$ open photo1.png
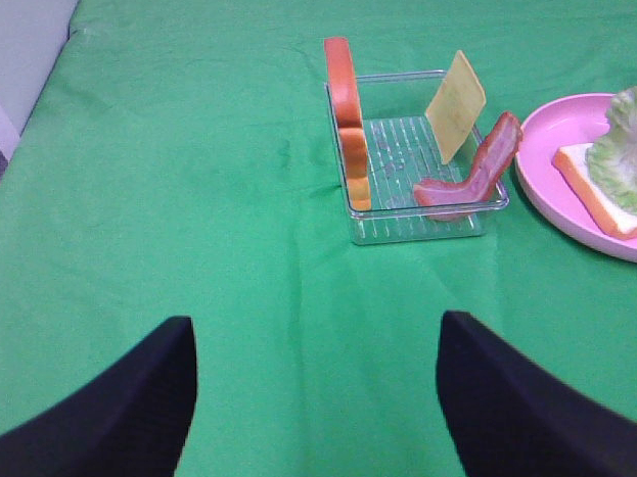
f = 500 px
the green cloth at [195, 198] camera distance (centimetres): 48.2
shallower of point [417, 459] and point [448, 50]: point [417, 459]
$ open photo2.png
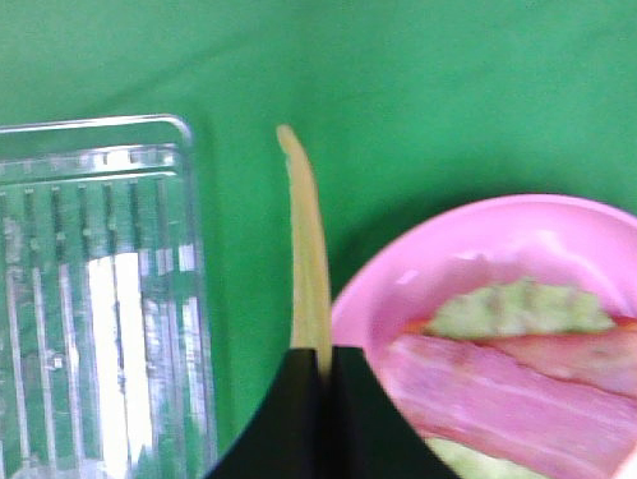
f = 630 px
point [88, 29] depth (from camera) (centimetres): 26.8
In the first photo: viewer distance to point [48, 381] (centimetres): 37.0
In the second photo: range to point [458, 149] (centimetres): 29.7
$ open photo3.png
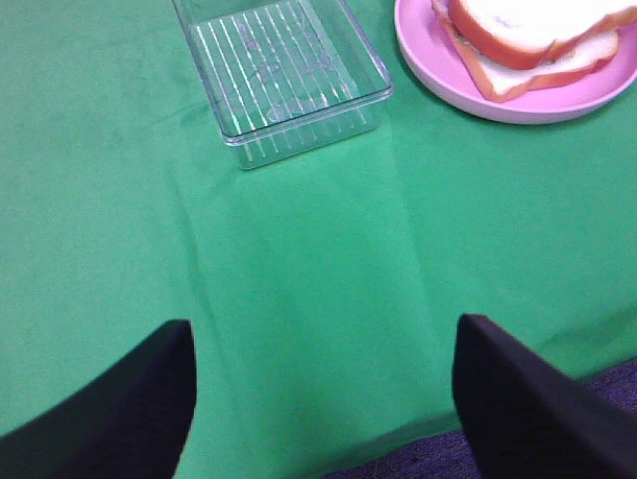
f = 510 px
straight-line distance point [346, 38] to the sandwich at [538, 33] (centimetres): 15.5
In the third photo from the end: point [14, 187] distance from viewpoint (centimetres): 48.9
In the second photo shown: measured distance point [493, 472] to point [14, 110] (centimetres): 26.2
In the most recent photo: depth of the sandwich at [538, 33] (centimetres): 40.0
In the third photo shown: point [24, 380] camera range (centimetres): 33.7
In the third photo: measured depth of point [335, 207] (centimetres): 38.9
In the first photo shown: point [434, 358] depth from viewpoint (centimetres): 38.1
